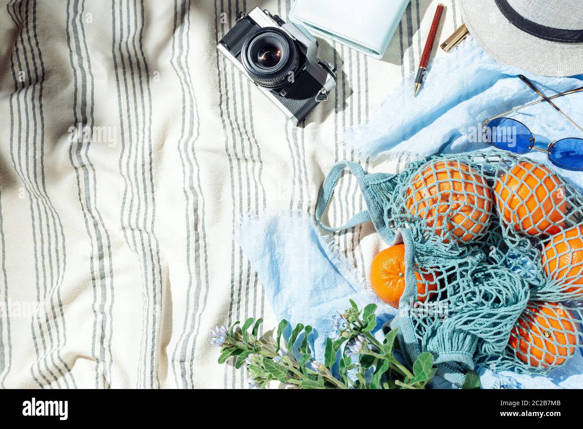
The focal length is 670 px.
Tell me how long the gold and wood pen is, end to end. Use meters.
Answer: A ruler laid along the gold and wood pen would read about 0.110 meters.
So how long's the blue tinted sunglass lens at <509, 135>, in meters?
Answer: Judging from the image, the blue tinted sunglass lens at <509, 135> is about 0.058 meters long.
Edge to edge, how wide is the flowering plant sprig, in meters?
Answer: Edge to edge, the flowering plant sprig spans 0.093 meters.
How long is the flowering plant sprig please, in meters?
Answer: The estimate for the length of the flowering plant sprig is 0.272 meters.
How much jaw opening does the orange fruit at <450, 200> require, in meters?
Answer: Side to side, the width of the orange fruit at <450, 200> is about 0.089 meters.
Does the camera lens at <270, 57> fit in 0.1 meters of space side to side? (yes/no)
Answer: yes
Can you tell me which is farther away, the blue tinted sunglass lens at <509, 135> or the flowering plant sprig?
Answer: Out of the blue tinted sunglass lens at <509, 135> and the flowering plant sprig, the one further from the camera is the blue tinted sunglass lens.
